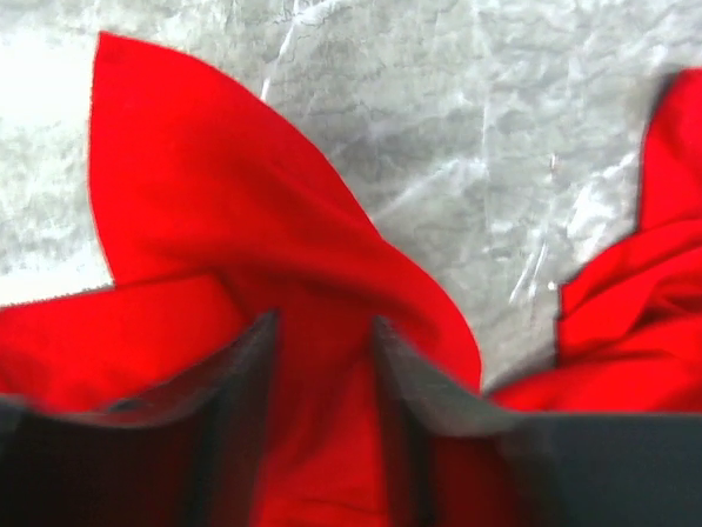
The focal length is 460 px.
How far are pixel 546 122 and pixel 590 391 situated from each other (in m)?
0.117

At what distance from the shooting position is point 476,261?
19.6 cm

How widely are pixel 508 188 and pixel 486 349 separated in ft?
0.239

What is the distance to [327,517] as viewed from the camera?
182mm

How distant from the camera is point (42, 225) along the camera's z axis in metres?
0.140

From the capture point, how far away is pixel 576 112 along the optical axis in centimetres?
19.3

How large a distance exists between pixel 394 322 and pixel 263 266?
4.9 cm

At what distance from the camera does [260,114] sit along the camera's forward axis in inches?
5.76

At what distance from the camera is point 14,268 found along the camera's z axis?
0.459ft

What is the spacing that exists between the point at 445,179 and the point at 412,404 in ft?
0.396

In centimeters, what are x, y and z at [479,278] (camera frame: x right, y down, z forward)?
(5.5, 0.6, 19.8)

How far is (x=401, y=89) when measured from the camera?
0.166m

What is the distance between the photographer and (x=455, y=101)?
17.4 centimetres

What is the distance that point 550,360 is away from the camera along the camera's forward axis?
225 mm

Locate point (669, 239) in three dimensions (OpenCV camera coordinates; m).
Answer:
(0.149, -0.011, 0.217)

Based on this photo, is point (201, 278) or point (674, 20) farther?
point (674, 20)

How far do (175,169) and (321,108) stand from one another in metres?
0.053

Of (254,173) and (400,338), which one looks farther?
(254,173)

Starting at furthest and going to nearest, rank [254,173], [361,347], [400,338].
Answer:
[361,347] > [254,173] > [400,338]

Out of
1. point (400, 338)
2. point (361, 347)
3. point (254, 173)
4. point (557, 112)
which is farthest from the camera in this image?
point (557, 112)

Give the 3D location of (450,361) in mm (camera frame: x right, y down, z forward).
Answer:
(37, 37, 172)

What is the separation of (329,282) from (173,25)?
0.304ft

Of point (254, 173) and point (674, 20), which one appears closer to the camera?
point (254, 173)
